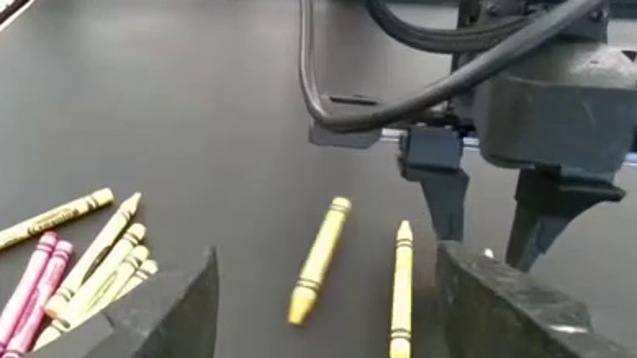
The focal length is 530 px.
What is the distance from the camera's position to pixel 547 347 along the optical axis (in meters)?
0.07

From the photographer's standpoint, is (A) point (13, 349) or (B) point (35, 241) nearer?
(A) point (13, 349)

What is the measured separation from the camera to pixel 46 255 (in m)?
0.27

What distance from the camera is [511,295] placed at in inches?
3.20

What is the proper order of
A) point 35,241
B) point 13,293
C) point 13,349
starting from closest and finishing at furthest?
point 13,349, point 13,293, point 35,241

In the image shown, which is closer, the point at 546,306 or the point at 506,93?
the point at 546,306

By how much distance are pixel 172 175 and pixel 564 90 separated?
23.7 centimetres

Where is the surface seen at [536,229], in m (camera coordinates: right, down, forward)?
(0.100, 0.024, 0.255)

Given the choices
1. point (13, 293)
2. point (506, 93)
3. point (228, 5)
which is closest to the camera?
point (506, 93)

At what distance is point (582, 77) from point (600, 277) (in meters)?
0.17

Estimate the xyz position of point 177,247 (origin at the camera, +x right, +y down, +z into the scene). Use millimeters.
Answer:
(-78, 38, 290)

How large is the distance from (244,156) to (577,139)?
0.22 m

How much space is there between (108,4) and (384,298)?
1.449 feet

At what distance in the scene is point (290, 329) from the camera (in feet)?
0.84

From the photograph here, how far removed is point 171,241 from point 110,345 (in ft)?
0.77

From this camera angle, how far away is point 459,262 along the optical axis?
9.7cm

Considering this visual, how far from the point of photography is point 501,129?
0.614ft

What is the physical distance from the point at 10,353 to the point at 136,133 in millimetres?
184

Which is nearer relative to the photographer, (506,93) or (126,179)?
(506,93)

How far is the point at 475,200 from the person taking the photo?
0.34m

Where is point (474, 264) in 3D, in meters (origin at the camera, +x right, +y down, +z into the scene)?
(0.027, 0.015, 0.096)

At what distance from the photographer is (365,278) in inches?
11.17

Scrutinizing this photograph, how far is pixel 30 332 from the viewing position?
0.23 meters
